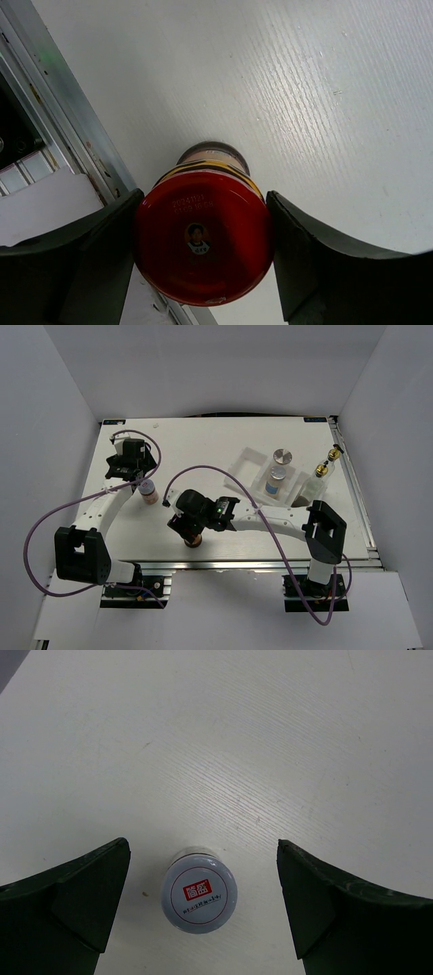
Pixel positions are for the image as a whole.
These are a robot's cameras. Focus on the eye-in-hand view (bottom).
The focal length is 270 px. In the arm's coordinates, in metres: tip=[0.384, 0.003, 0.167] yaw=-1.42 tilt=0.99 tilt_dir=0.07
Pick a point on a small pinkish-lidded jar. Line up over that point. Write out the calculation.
Small pinkish-lidded jar: at (199, 894)
Spot straight below the gripper: (189, 843)
Offset right in the image ~ 0.004 m
Offset up in the image ~ -0.039 m
Image right, in the arm's axes = (cos(yaw), sin(yaw)) = (cos(-1.42), sin(-1.42)) = (0.150, -0.989)
Image up, in the arm's axes = (-sin(yaw), cos(yaw)) = (0.989, 0.150)
Move = offset right * image right + offset up * image up = 0.004 * (0.150, -0.989) + (-0.039) * (0.989, 0.150) = (-0.038, -0.010) m
Goal = tip + move = (0.384, 0.003) + (-0.038, -0.010) = (0.346, -0.007) m
Distance to move = sqrt((-0.038)**2 + (-0.010)**2) = 0.039 m
Lined up to begin with (within 0.02 m)? 0.039 >= 0.02, so no
